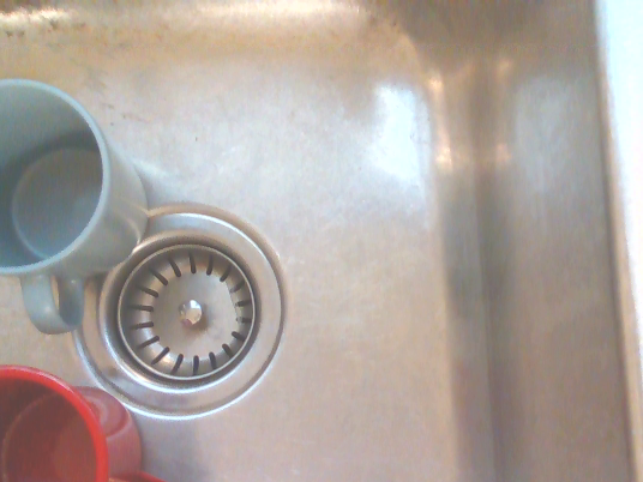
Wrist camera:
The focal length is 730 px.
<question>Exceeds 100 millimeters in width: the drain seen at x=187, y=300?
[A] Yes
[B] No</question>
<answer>[B] No</answer>
